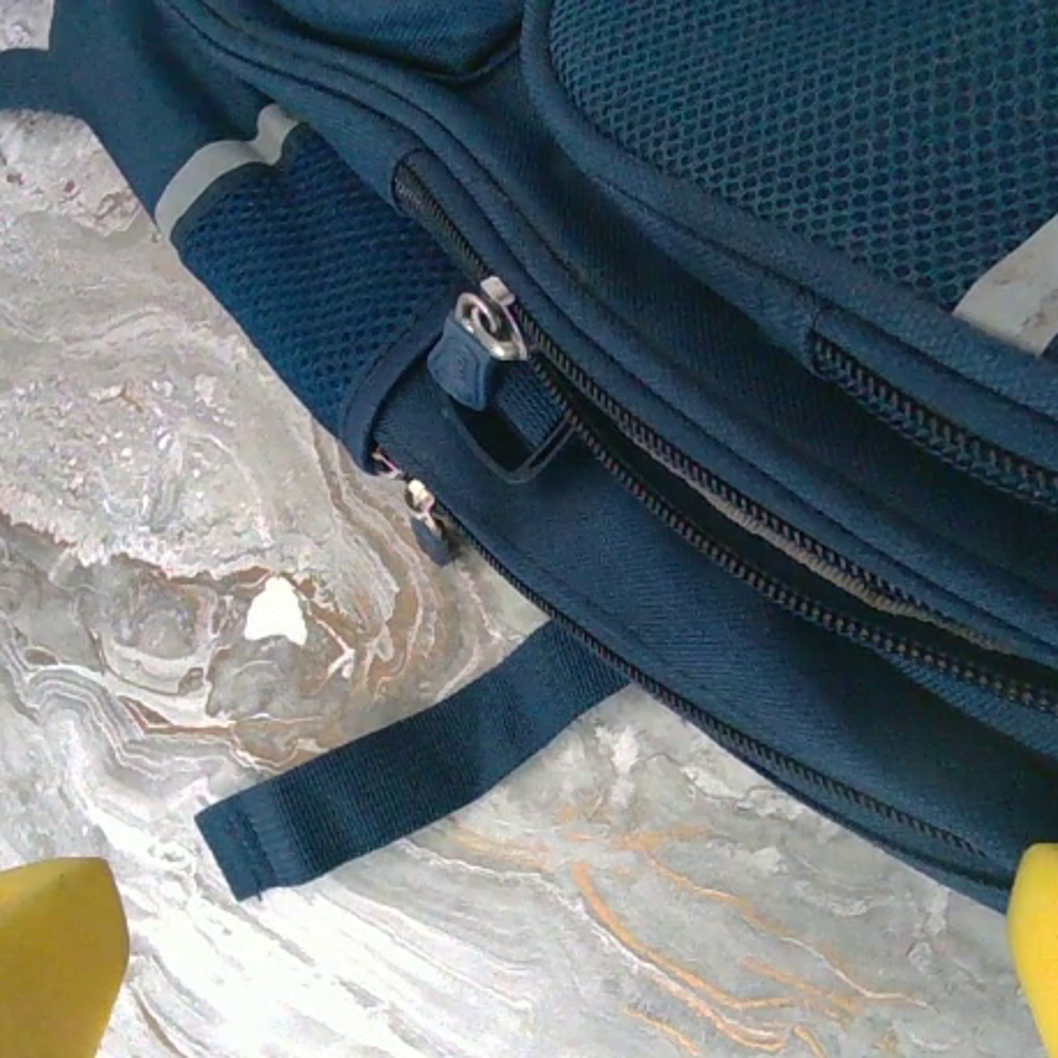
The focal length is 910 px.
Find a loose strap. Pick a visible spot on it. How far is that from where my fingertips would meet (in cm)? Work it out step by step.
Where the fingertips would meet: pixel (567, 897), depth ≈ 9.3 cm
Loose strap: pixel (428, 751), depth ≈ 20.4 cm
Ahead = object depth - fingertip depth = 20.4 - 9.3 = 11.1 cm
Right of the fingertips ≈ -3.0 cm
Down from the fingertips ≈ 0.9 cm
Distance = sqrt(ahead^2 + right^2 + down^2) = sqrt(11.1^2 + (-3.0)^2 + 0.9^2) = 11.5 cm
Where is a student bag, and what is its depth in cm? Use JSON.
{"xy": [855, 278], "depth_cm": 9.4}
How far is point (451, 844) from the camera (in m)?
0.207
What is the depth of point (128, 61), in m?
0.219
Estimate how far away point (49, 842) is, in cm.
26.3
